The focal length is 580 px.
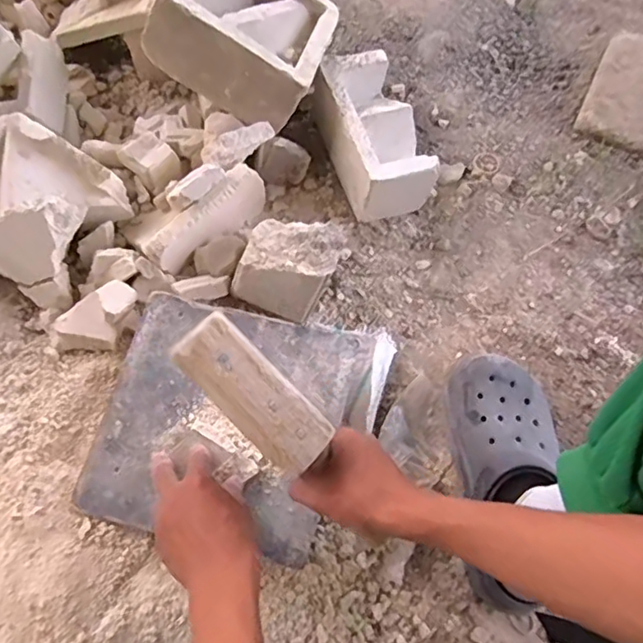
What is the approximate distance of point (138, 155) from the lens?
73.6 cm

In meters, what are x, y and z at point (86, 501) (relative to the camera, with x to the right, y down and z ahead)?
(-0.231, 0.177, 0.569)

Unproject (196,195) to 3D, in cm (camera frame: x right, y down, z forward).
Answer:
(-14.7, -14.9, 68.0)

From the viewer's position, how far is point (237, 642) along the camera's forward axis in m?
0.350

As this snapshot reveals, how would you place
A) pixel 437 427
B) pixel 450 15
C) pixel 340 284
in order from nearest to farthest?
pixel 437 427 < pixel 340 284 < pixel 450 15

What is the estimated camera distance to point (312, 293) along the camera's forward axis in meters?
0.679

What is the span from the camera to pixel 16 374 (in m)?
0.653

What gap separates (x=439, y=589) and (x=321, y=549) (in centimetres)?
13.8

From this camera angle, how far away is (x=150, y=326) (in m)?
0.638

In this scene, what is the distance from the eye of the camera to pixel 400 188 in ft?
2.686

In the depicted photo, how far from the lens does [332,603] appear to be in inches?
23.25

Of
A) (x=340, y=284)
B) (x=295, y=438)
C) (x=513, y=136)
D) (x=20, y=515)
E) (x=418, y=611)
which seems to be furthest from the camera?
(x=513, y=136)

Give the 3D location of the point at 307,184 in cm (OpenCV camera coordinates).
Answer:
(-1.9, -19.3, 81.5)

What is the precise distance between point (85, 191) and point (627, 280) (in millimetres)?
702

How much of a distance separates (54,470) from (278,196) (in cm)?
44.0

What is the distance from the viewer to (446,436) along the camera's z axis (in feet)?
2.245

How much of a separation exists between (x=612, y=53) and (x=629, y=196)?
0.218 meters

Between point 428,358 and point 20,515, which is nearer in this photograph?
point 20,515

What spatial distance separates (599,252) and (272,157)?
0.460 meters

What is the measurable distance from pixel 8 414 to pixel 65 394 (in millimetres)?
62

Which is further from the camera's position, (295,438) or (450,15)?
(450,15)

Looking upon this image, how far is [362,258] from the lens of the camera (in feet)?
2.545

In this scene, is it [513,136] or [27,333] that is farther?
[513,136]
